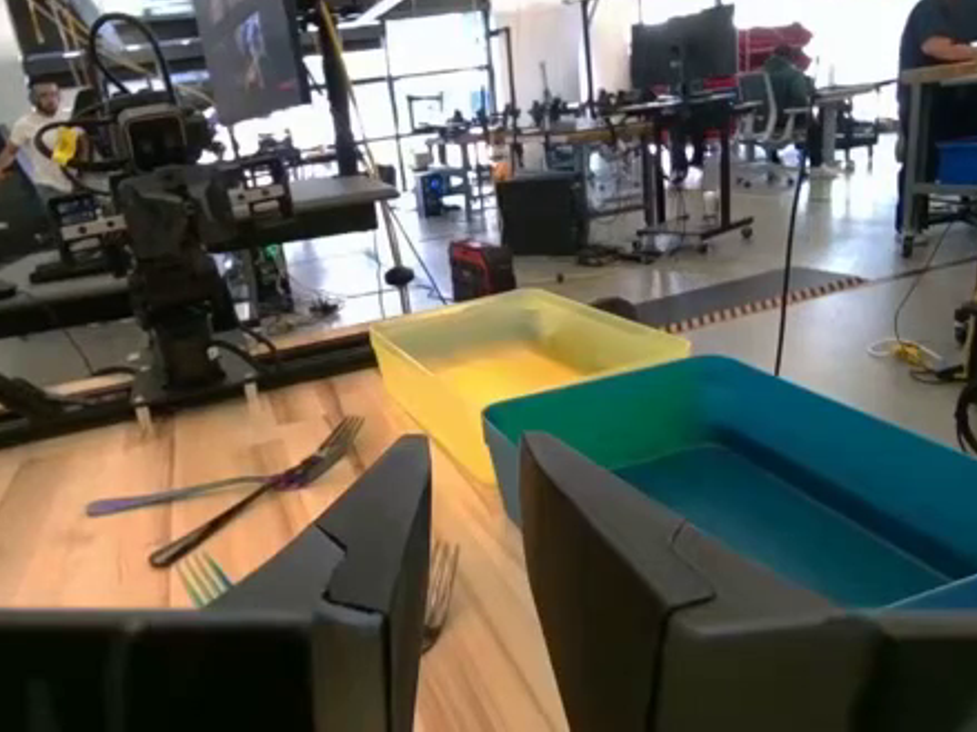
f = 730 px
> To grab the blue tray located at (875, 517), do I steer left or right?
right
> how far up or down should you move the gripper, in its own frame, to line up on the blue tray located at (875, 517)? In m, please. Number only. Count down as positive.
0.173
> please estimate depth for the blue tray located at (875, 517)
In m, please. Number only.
0.391
